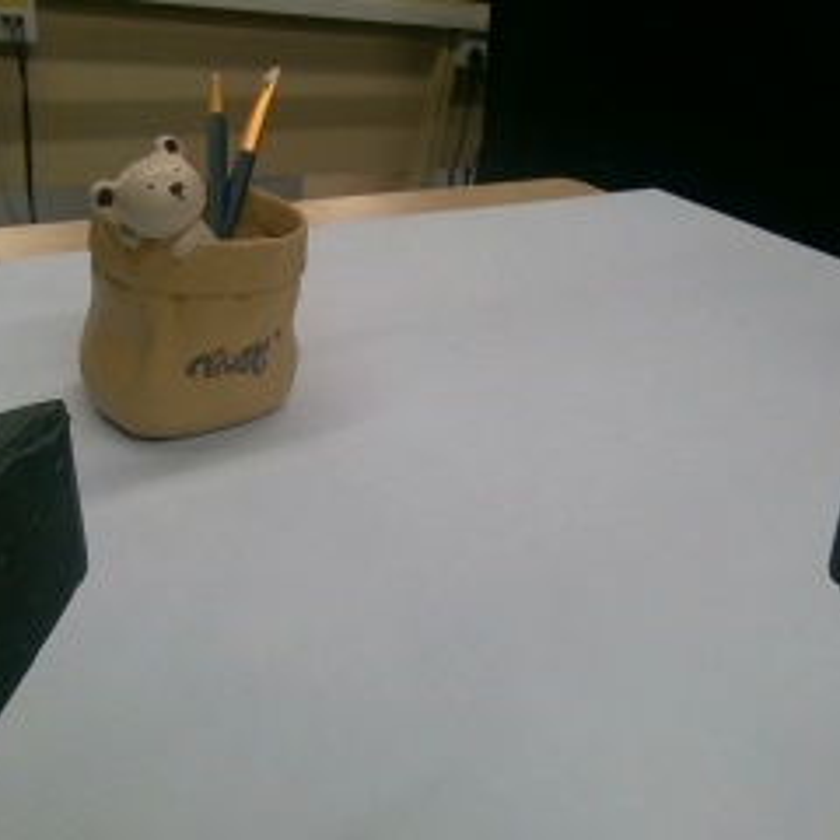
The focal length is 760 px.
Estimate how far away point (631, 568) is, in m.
0.260
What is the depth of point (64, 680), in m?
0.193
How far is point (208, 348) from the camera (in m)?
0.266
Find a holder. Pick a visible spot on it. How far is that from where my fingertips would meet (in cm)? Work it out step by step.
Where the fingertips would meet: pixel (446, 463), depth ≈ 11.2 cm
Holder: pixel (194, 313), depth ≈ 25.7 cm
Ahead = object depth - fingertip depth = 25.7 - 11.2 = 14.5 cm
Right of the fingertips ≈ -7.2 cm
Down from the fingertips ≈ -4.2 cm
Straight-line distance = √(ahead² + right² + down²) = √(14.5² + (-7.2)² + (-4.2)²) = 16.7 cm
